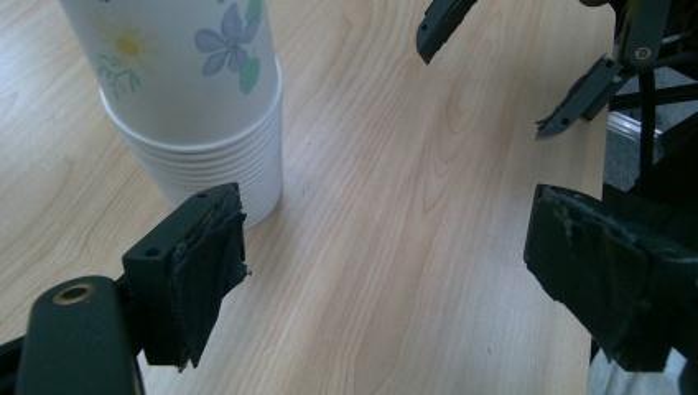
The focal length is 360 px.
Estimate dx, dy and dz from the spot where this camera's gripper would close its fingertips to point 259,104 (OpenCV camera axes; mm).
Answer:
(-45, -44, 27)

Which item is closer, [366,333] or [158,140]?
[158,140]

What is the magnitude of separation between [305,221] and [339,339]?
7.5 centimetres

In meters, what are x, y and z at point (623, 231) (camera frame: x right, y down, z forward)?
(0.055, 0.007, 0.071)

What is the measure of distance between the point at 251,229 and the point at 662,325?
198 mm

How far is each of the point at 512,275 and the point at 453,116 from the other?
0.132m

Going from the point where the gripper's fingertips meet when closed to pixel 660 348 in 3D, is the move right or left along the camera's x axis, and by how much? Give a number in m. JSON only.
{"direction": "right", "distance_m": 0.049}

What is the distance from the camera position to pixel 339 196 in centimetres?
24.3

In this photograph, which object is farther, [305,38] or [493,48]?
[493,48]

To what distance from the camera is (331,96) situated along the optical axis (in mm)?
279

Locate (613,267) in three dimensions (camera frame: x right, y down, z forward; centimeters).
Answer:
(5.3, 1.4, 7.2)

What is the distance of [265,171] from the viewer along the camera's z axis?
7.27 inches

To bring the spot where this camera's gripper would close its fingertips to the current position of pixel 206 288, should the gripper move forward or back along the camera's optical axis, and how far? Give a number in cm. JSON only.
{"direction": "back", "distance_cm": 3.7}

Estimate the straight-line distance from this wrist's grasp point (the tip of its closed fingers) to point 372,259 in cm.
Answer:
11.9

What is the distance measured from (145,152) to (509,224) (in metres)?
0.230

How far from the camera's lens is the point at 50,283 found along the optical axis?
7.58 inches

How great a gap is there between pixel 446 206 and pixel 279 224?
117mm

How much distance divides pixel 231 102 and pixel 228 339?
13.3cm

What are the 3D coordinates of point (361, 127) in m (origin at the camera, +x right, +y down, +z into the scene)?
(0.009, -0.053, 0.271)

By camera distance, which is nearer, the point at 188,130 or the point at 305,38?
the point at 188,130

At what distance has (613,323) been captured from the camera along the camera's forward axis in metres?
0.072

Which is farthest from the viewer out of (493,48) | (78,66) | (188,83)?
(493,48)

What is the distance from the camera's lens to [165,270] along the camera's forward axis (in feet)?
0.206

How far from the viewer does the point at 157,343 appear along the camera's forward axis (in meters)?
0.068

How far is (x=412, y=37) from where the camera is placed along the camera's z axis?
324mm

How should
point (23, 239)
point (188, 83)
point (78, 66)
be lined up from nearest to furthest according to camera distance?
point (188, 83)
point (23, 239)
point (78, 66)

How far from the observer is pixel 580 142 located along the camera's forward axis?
30.1 cm
